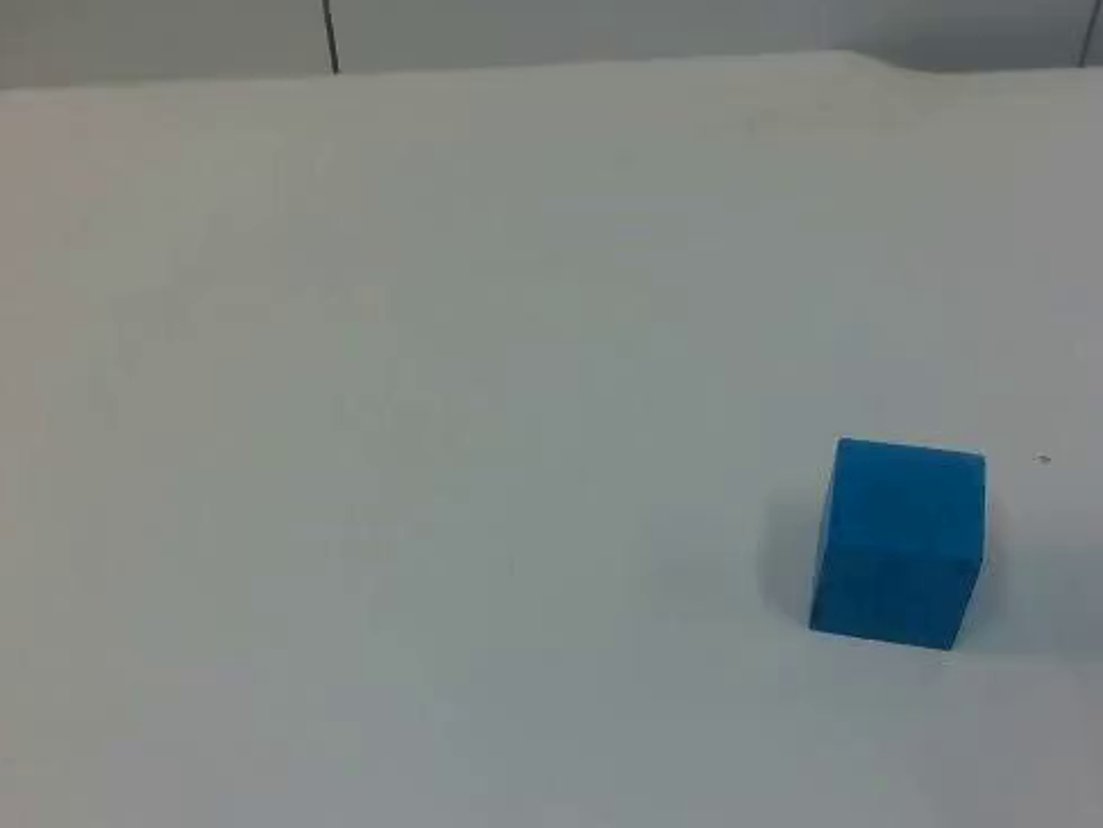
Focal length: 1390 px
**Question:** Please tell me the depth of the blue cube as seen from the camera. I need it in centimetres. Roughly is fine.
**Answer:** 45 cm.

**Question:** Give me the width of the blue cube, please. I need it in centimetres. Roughly is fine.
**Answer:** 5 cm.

